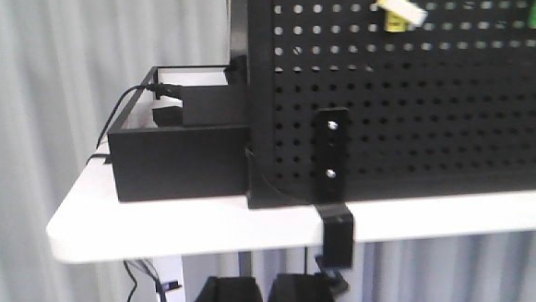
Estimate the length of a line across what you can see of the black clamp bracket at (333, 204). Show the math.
True size: about 14.7 cm
Opposite edges: (328, 109), (337, 268)
Apparent size = sqrt((337 - 328)^2 + (268 - 109)^2) = 159 px
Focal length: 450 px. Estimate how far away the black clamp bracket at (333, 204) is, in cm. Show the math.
Distance from the camera = focal length * true size / apparent size = 450 * 14.7 / 159 = 41.6 cm
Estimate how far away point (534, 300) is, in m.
1.408
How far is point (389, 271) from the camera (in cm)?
131.2
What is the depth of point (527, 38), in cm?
39.3
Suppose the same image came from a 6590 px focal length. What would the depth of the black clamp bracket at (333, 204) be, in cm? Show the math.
Distance from the camera = focal length * true size / apparent size = 6590 * 14.7 / 159 = 609.3 cm
